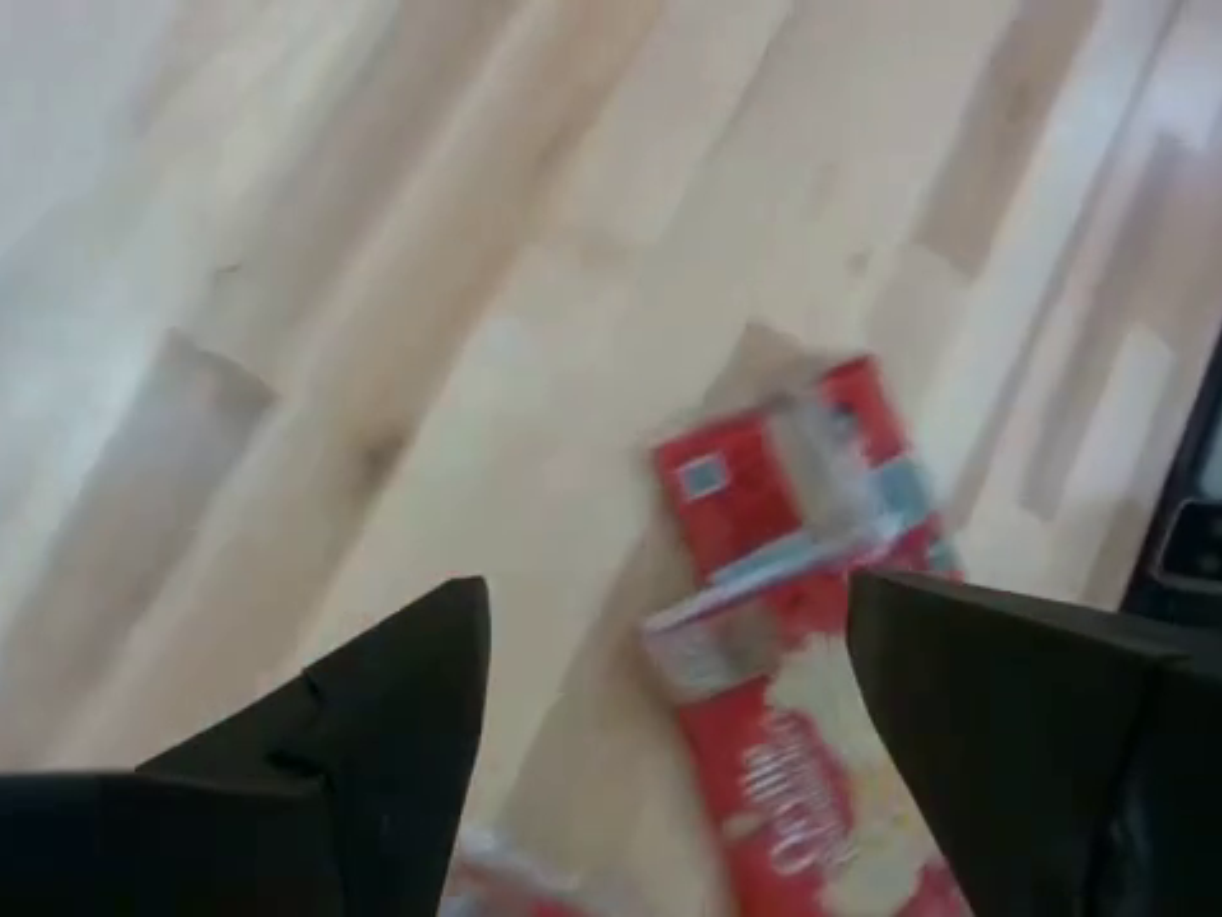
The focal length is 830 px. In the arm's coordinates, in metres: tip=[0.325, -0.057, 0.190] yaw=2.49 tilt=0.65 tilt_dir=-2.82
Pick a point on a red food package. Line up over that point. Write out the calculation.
Red food package: at (813, 811)
Spot straight below the gripper: (395, 613)
Gap right in the image ≈ 0.173 m
Gap up in the image ≈ -0.082 m
Image right, in the arm's axes = (cos(yaw), sin(yaw)) = (cos(2.49), sin(2.49)) = (-0.795, 0.606)
Image up, in the arm's axes = (-sin(yaw), cos(yaw)) = (-0.606, -0.795)
Move = gap right * image right + gap up * image up = 0.173 * (-0.795, 0.606) + (-0.082) * (-0.606, -0.795) = (-0.088, 0.170) m
Goal = tip + move = (0.325, -0.057) + (-0.088, 0.170) = (0.237, 0.113) m
Length of the move = sqrt((-0.088)^2 + 0.170^2) = 0.191 m
Lined up before moving (within 0.02 m)? 0.191 >= 0.02, so no
